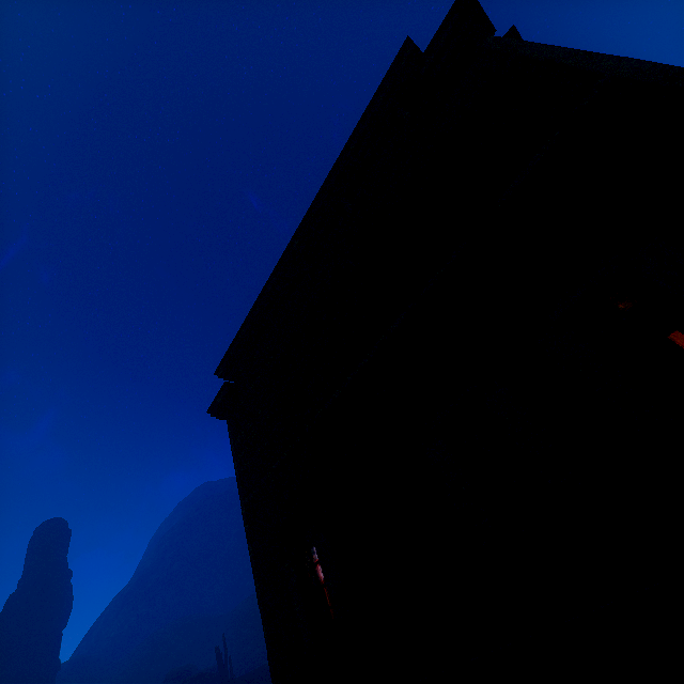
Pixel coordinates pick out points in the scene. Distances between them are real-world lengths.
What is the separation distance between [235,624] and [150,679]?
15.1m

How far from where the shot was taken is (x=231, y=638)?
58.5 meters

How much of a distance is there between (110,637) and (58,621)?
2998 cm

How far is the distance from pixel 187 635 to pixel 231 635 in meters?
11.5

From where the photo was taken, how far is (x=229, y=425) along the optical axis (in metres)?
9.66

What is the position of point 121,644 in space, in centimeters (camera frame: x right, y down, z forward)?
(-4743, 6512, 7350)

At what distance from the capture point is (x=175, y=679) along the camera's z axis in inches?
1914

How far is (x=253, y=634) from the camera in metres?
55.5

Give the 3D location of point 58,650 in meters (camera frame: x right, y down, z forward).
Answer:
(-44.36, 48.21, 53.47)

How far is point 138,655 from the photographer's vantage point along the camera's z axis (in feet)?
205

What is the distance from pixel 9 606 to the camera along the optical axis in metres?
53.9

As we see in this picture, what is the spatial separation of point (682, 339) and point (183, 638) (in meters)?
87.1

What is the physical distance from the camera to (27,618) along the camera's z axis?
2078 inches

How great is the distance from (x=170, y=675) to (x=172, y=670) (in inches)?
42.4

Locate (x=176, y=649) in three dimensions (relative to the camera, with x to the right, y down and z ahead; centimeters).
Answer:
(-2957, 5503, 6125)

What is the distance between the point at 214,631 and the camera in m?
64.7

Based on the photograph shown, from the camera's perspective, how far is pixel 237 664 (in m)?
52.8
